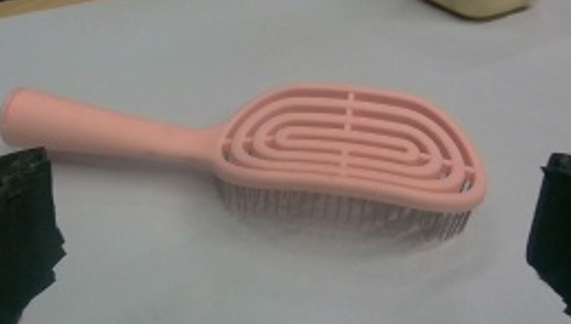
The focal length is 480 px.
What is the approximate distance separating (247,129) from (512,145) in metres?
0.144

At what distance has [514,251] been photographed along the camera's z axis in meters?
0.211

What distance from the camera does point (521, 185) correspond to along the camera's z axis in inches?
9.53

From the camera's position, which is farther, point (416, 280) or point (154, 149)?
point (154, 149)

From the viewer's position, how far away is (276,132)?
223 mm

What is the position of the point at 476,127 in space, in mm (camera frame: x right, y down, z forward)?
(105, -19, 276)

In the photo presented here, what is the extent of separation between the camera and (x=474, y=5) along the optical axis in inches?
14.50

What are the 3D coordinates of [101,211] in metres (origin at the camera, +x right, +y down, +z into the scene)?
(-0.086, 0.023, 0.219)

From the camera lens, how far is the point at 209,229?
8.41 inches

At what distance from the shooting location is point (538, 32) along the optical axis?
0.369 m

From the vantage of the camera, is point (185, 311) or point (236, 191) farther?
point (236, 191)

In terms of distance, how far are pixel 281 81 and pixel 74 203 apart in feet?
0.489

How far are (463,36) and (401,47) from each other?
0.052m

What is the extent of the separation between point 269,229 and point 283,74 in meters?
0.133

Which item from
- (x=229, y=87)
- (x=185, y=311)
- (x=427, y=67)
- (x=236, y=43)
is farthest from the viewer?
(x=236, y=43)

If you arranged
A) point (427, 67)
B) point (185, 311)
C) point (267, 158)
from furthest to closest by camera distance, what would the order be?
point (427, 67) → point (267, 158) → point (185, 311)

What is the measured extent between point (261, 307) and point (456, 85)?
0.199 metres

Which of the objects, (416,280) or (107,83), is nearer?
(416,280)

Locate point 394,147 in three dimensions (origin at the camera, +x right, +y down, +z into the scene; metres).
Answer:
(0.046, -0.006, 0.210)

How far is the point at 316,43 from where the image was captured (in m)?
0.349

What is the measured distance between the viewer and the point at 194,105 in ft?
0.937

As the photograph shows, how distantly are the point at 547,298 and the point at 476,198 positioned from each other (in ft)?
0.154

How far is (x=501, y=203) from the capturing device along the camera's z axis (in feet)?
0.761
